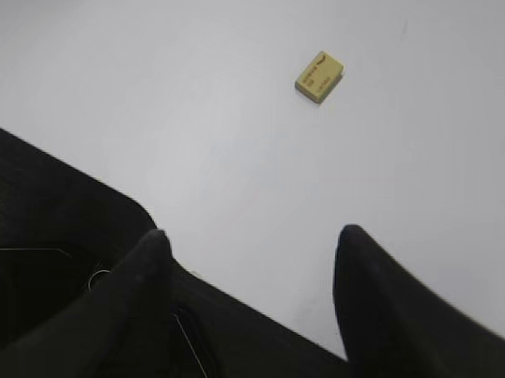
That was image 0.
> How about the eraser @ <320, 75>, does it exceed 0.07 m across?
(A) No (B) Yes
A
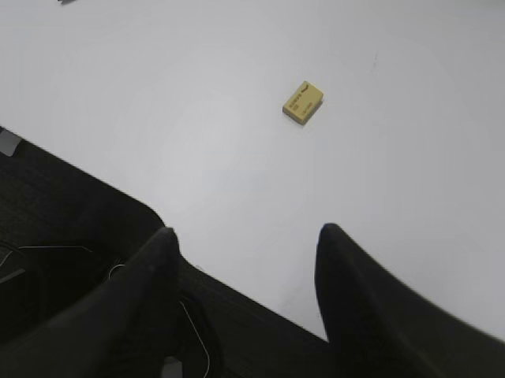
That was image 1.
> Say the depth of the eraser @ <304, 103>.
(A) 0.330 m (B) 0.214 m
A
